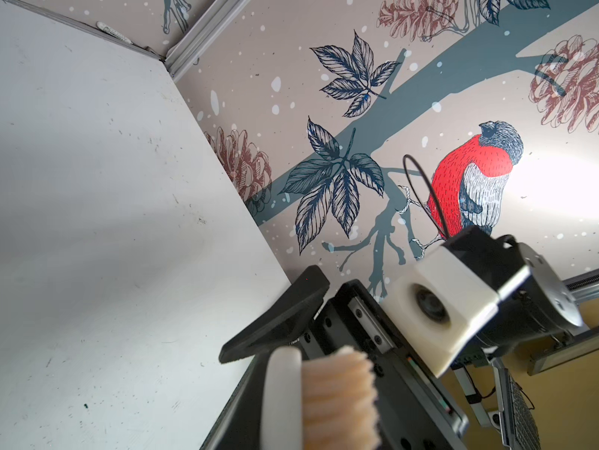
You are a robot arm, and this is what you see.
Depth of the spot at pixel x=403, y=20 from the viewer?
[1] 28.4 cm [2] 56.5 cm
[2]
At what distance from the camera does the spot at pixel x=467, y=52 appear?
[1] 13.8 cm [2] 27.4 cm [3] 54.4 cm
[3]
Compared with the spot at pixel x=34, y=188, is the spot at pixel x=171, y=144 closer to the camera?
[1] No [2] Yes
[1]
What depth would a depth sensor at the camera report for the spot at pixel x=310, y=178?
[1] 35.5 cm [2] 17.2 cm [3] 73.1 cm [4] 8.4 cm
[3]
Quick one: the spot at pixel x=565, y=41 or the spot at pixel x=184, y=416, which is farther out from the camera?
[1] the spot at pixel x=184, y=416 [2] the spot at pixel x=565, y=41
[2]
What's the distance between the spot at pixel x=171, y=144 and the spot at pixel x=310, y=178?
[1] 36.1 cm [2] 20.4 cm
[1]
